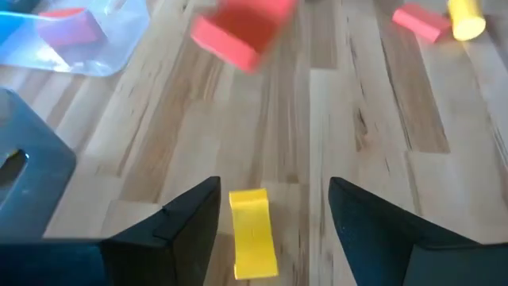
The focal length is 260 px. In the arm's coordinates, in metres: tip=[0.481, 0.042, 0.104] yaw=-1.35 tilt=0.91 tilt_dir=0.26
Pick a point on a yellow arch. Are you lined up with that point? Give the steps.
Yellow arch: at (253, 233)
Going straight down, the gripper lands at: (276, 244)
Error right in the image: about -0.019 m
Error up in the image: about 0.007 m
Image right, in the arm's axes = (cos(yaw), sin(yaw)) = (cos(-1.35), sin(-1.35)) = (0.219, -0.976)
Image up, in the arm's axes = (-sin(yaw), cos(yaw)) = (0.976, 0.219)
Move = error right * image right + error up * image up = -0.019 * (0.219, -0.976) + 0.007 * (0.976, 0.219) = (0.003, 0.020) m
Target = tip + move = (0.481, 0.042) + (0.003, 0.020) = (0.484, 0.062) m
Length of the move = sqrt(0.003^2 + 0.020^2) = 0.02022 m
Lined up (within 0.02 m)? 0.02022 >= 0.02, so no
